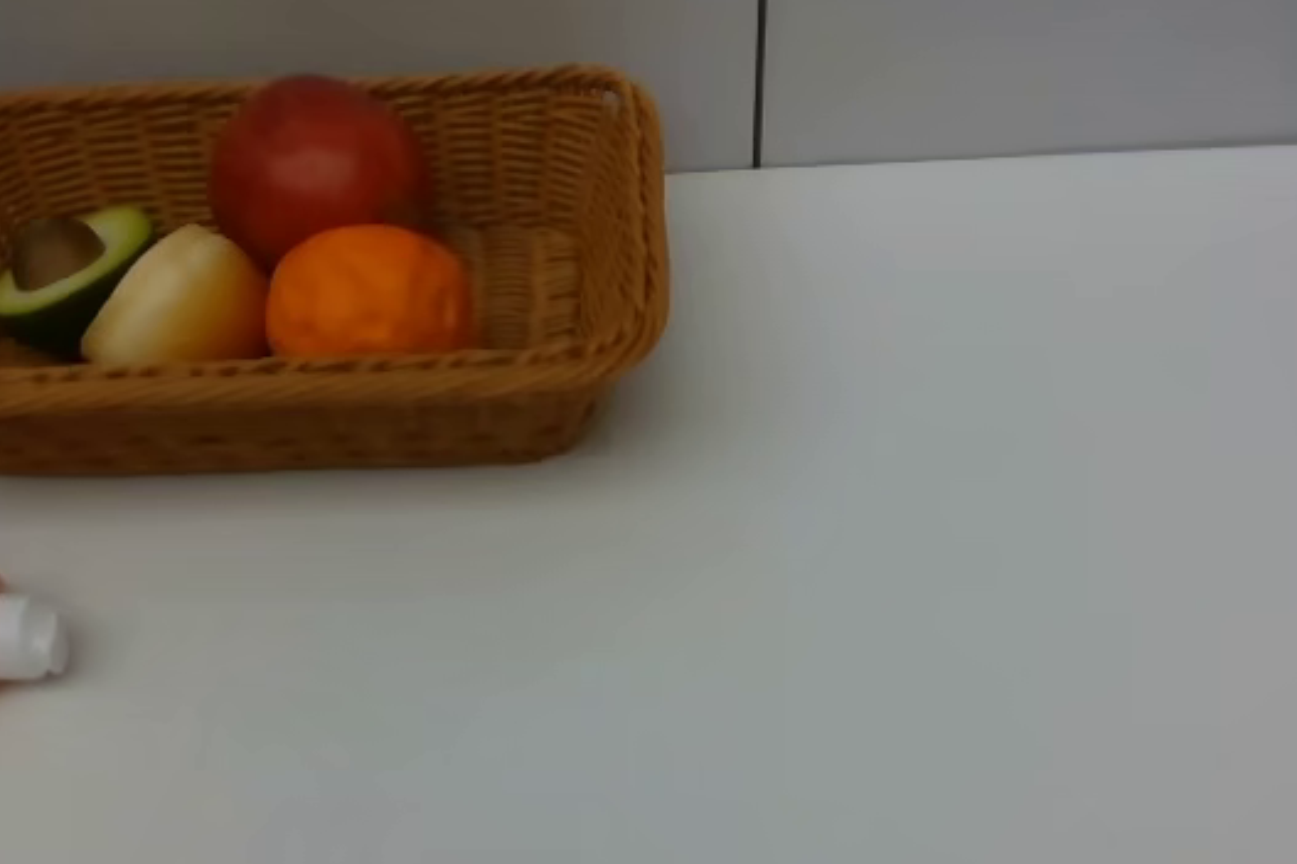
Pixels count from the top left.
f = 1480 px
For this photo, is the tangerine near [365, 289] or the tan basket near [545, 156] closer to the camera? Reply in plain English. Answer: In the comparison between the tangerine near [365, 289] and the tan basket near [545, 156], the closer to the camera is the tangerine.
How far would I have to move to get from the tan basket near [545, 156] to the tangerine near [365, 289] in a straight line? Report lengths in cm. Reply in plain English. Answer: From the tan basket near [545, 156] to the tangerine near [365, 289] it is 15 cm.
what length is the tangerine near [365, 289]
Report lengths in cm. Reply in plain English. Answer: Physically, the tangerine near [365, 289] is about 7 cm in length.
